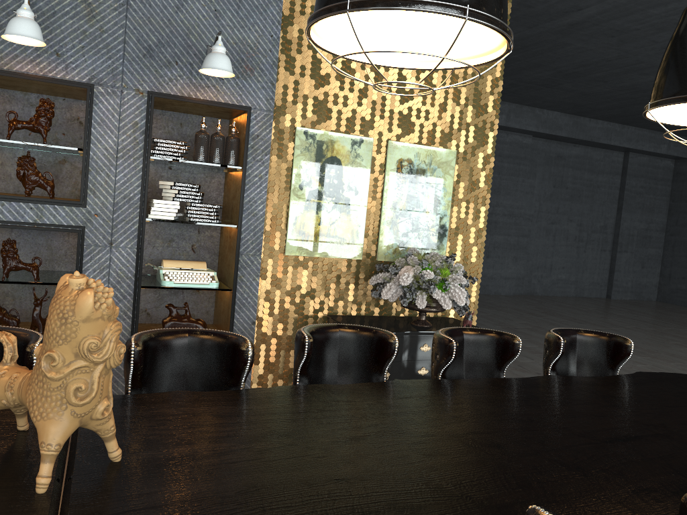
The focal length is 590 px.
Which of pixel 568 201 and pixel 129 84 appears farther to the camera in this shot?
pixel 568 201

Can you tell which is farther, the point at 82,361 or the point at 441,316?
the point at 441,316

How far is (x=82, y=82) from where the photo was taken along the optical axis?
407cm

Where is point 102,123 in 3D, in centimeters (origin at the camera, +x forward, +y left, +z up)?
(415, 168, 90)

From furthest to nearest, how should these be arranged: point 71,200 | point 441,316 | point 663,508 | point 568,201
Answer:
point 568,201 > point 441,316 > point 71,200 > point 663,508

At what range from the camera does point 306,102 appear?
16.3 feet

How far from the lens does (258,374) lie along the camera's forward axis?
5042 mm

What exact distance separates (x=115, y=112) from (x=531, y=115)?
1098 centimetres

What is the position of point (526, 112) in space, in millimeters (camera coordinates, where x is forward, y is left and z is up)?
(13220, -4062, 3094)

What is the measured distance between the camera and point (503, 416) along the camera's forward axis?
229 centimetres

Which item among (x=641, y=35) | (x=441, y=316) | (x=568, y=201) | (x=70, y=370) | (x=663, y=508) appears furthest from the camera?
(x=568, y=201)

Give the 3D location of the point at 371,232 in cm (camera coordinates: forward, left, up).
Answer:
(532, -25, 17)

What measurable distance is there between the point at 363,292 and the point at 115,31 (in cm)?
286

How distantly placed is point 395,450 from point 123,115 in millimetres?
3298

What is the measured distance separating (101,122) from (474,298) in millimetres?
3665

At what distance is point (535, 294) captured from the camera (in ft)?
48.3

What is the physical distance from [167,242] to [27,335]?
2.83m

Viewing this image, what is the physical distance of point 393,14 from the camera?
205 cm

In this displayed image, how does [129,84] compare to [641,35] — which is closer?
[129,84]

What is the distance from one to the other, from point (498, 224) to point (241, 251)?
1026cm

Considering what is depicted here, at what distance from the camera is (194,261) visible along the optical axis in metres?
4.92

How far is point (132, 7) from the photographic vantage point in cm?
415

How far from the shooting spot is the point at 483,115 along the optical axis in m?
5.65
